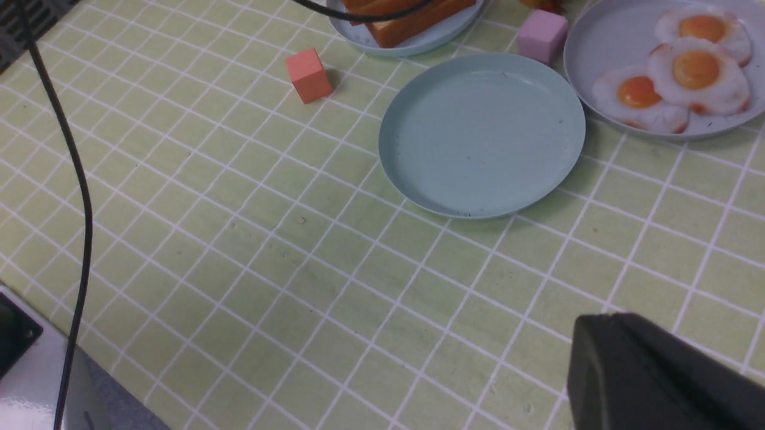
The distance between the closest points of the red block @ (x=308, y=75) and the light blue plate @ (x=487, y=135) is 77 millimetres.
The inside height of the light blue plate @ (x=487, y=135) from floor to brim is 13 millimetres.
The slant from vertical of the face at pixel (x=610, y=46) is 88°.
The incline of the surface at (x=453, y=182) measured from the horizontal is 0°.
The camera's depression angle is 57°.
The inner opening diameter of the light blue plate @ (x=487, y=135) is 167 millimetres.
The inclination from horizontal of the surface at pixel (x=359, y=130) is 0°.
